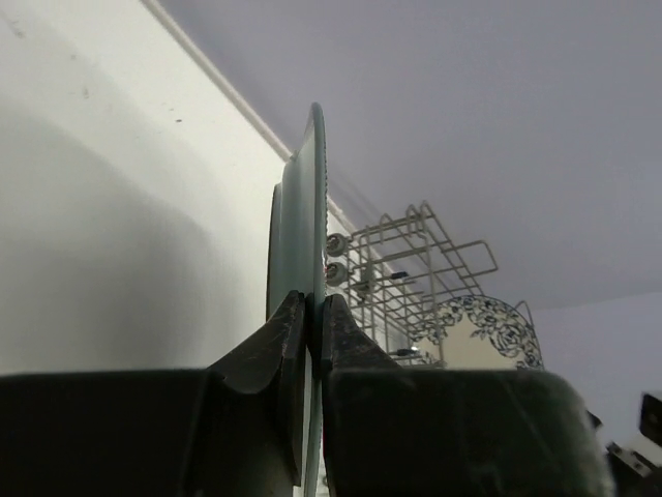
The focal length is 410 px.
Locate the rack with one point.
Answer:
(405, 267)

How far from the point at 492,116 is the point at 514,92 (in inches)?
1.52

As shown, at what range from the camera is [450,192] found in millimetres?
639

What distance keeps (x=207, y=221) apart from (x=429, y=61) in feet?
0.999

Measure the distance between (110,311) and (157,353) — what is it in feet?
0.164

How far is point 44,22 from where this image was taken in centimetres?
28.5

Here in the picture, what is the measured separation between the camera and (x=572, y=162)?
57.0cm

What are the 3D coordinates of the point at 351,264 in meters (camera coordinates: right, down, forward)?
(0.025, 0.015, 0.591)

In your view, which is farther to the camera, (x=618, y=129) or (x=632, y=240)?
(x=632, y=240)

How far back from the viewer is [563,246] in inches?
29.45

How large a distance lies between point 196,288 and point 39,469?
344mm

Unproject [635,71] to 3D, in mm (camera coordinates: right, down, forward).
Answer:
(341, -206, 452)

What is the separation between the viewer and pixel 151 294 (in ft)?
1.030

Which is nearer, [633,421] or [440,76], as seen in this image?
[440,76]

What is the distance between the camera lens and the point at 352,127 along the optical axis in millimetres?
544

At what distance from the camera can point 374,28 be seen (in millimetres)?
428

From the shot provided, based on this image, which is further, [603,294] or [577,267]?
[603,294]

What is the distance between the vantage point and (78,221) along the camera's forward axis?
27.4 centimetres
